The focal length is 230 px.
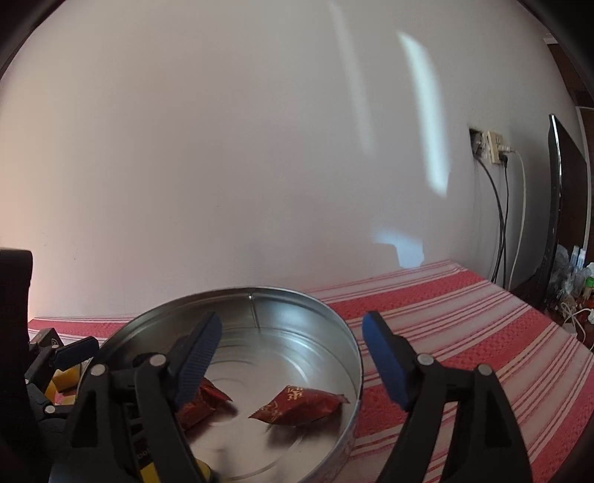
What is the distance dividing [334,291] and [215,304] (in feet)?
0.652

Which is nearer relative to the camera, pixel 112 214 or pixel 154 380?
pixel 154 380

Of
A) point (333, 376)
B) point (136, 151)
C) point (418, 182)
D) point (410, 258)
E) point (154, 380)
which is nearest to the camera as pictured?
point (154, 380)

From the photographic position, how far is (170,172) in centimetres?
30.6

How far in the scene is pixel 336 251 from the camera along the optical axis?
38.3cm

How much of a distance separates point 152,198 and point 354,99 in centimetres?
37.2

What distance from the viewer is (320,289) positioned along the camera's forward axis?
1.294 feet

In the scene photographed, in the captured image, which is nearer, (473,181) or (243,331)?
(243,331)

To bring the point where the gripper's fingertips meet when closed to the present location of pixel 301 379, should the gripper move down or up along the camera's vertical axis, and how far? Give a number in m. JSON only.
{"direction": "down", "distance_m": 0.090}

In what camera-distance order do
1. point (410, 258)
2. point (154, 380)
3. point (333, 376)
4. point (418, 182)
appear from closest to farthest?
1. point (154, 380)
2. point (333, 376)
3. point (418, 182)
4. point (410, 258)

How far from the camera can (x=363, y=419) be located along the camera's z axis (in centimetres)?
15.1

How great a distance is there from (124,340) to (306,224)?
1.022 ft

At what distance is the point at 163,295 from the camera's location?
367 mm

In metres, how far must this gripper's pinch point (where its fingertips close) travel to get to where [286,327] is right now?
0.156

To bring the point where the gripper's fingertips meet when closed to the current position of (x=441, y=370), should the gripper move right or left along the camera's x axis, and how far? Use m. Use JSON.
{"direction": "right", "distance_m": 0.052}

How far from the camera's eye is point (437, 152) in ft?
1.150

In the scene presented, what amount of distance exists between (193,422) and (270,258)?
27.1cm

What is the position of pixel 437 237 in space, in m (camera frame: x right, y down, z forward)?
(0.307, -0.036, 0.405)

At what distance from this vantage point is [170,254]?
346 mm

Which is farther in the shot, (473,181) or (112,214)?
(473,181)

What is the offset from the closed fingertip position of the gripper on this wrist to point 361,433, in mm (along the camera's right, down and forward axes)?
(57, 111, 9)

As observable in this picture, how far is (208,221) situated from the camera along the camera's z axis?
340mm

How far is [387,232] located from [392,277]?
3.34 inches

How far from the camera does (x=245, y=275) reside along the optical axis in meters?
0.375

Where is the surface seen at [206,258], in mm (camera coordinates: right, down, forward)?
(-139, 7, 357)

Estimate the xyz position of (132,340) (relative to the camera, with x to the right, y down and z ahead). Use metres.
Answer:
(-0.191, 0.104, 0.212)

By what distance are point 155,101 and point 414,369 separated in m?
0.443
